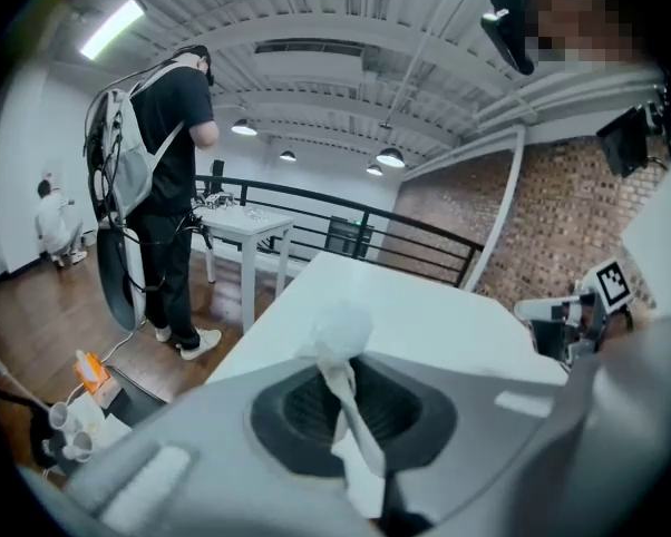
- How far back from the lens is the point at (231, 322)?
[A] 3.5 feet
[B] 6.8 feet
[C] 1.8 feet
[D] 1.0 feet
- [A] 3.5 feet
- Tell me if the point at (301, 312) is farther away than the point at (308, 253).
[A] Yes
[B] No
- [B] No
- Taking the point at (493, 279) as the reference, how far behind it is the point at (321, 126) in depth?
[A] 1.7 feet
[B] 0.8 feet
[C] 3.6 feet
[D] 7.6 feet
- [D] 7.6 feet
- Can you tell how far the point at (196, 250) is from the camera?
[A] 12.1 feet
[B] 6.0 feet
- [B] 6.0 feet
